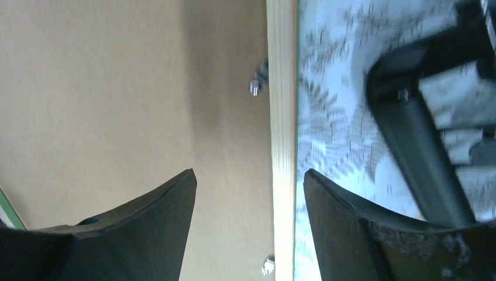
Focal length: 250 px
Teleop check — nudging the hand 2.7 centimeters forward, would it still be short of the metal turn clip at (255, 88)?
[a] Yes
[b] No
[a] Yes

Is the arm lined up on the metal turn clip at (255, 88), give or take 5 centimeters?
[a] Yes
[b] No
[a] Yes

